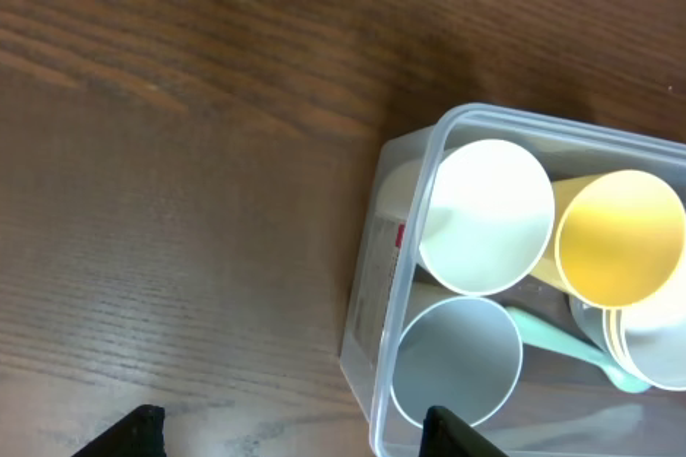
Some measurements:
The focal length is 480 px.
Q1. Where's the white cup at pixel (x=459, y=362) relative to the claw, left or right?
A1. Right

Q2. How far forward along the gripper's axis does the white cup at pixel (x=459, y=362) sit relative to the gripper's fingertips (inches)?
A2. Roughly 6.3 in

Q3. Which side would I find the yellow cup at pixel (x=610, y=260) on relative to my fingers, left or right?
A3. Right

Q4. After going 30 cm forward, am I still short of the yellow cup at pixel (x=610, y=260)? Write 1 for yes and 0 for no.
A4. 0

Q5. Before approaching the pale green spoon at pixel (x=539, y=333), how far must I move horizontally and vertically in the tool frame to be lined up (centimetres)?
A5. Right 18.8 cm, down 12.9 cm

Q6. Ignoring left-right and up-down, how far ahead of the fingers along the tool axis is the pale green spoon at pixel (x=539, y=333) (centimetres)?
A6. Roughly 22.1 cm

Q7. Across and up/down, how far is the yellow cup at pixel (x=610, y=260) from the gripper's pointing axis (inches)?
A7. Right 7.5 in, down 1.9 in

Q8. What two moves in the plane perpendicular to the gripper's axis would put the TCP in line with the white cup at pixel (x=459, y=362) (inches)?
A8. Right 4.1 in, down 4.3 in

